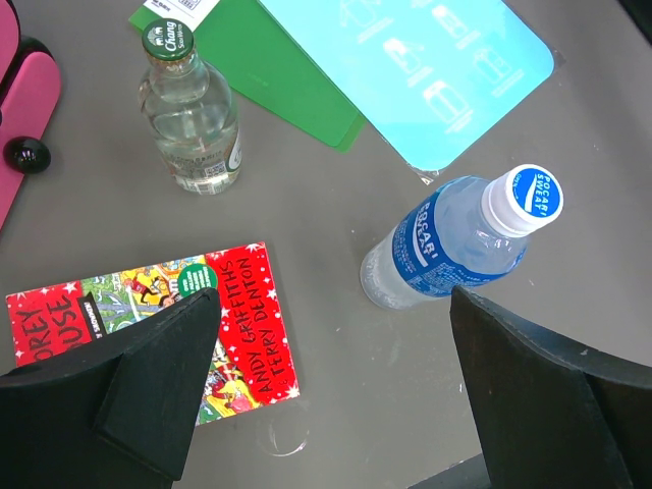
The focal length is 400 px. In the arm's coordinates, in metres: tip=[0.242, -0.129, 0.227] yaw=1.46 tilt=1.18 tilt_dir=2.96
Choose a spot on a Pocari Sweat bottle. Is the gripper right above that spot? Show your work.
Pocari Sweat bottle: pixel (458, 239)
Spot straight below the gripper: (295, 339)
Error right in the picture ≈ 0.073 m
Error up in the picture ≈ 0.039 m
Picture right, in the arm's axes = (cos(yaw), sin(yaw)) = (cos(1.46), sin(1.46)) = (0.111, 0.994)
Picture up, in the arm's axes = (-sin(yaw), cos(yaw)) = (-0.994, 0.111)
Move = error right × picture right + error up × picture up = 0.073 × (0.111, 0.994) + 0.039 × (-0.994, 0.111) = (-0.031, 0.077) m
Target = tip + move = (0.242, -0.129) + (-0.031, 0.077) = (0.211, -0.052) m
Distance to move = √((-0.031)² + 0.077²) = 0.083 m
Lined up (within 0.02 m)? 0.083 ≥ 0.02, so no
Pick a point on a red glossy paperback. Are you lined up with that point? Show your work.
Red glossy paperback: pixel (253, 331)
Spot straight below the gripper: (295, 339)
Error right in the picture ≈ -0.037 m
Error up in the picture ≈ 0.004 m
Picture right, in the arm's axes = (cos(yaw), sin(yaw)) = (cos(1.46), sin(1.46)) = (0.111, 0.994)
Picture up, in the arm's axes = (-sin(yaw), cos(yaw)) = (-0.994, 0.111)
Move = error right × picture right + error up × picture up = -0.037 × (0.111, 0.994) + 0.004 × (-0.994, 0.111) = (-0.008, -0.036) m
Target = tip + move = (0.242, -0.129) + (-0.008, -0.036) = (0.234, -0.165) m
Distance to move = √((-0.008)² + (-0.036)²) = 0.037 m
Lined up (within 0.02 m)? 0.037 ≥ 0.02, so no
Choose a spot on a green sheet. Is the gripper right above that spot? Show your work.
Green sheet: pixel (285, 82)
Spot straight below the gripper: (295, 339)
Error right in the picture ≈ -0.019 m
Error up in the picture ≈ 0.255 m
Picture right, in the arm's axes = (cos(yaw), sin(yaw)) = (cos(1.46), sin(1.46)) = (0.111, 0.994)
Picture up, in the arm's axes = (-sin(yaw), cos(yaw)) = (-0.994, 0.111)
Move = error right × picture right + error up × picture up = -0.019 × (0.111, 0.994) + 0.255 × (-0.994, 0.111) = (-0.256, 0.009) m
Target = tip + move = (0.242, -0.129) + (-0.256, 0.009) = (-0.014, -0.120) m
Distance to move = √((-0.256)² + 0.009²) = 0.256 m
Lined up (within 0.02 m)? 0.256 ≥ 0.02, so no
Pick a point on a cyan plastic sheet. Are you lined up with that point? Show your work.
Cyan plastic sheet: pixel (428, 71)
Spot straight below the gripper: (295, 339)
Error right in the picture ≈ 0.136 m
Error up in the picture ≈ 0.288 m
Picture right, in the arm's axes = (cos(yaw), sin(yaw)) = (cos(1.46), sin(1.46)) = (0.111, 0.994)
Picture up, in the arm's axes = (-sin(yaw), cos(yaw)) = (-0.994, 0.111)
Move = error right × picture right + error up × picture up = 0.136 × (0.111, 0.994) + 0.288 × (-0.994, 0.111) = (-0.271, 0.167) m
Target = tip + move = (0.242, -0.129) + (-0.271, 0.167) = (-0.029, 0.038) m
Distance to move = √((-0.271)² + 0.167²) = 0.318 m
Lined up (within 0.02 m)? 0.318 ≥ 0.02, so no
